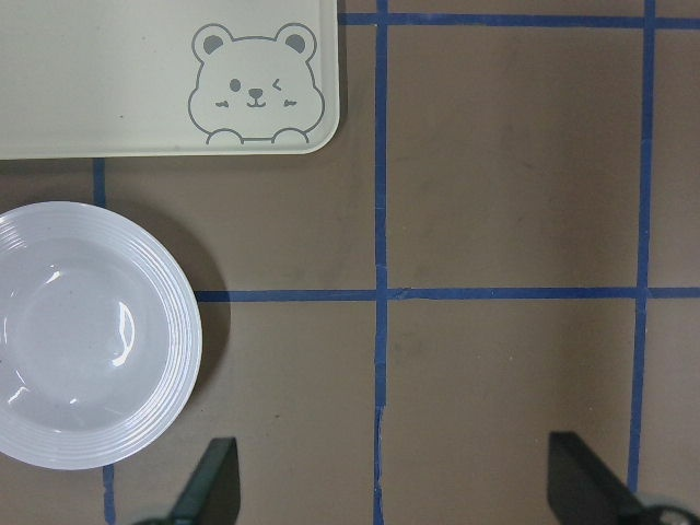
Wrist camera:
Prompt: What lateral offset do the fingertips have to make up to be aligned with the tray at (x=108, y=88) in mm?
Response: left 221

Prompt: Before grasping the round plate at (x=76, y=334), does the gripper need to go left? Answer yes or no.
Response: yes

Prompt: fingertips to the round plate at (x=76, y=334), forward component along the tool axis only in mm? Digits only.
Response: 286

